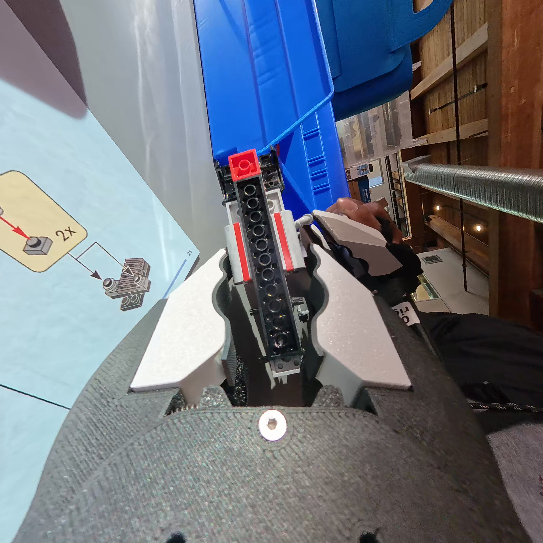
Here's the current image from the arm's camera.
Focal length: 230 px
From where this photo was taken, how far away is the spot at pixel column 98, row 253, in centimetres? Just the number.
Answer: 9.1
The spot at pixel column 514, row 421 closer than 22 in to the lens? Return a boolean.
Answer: True
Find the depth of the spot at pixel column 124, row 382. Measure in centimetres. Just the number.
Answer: 6.3
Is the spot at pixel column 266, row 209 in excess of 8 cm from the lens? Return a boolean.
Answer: True
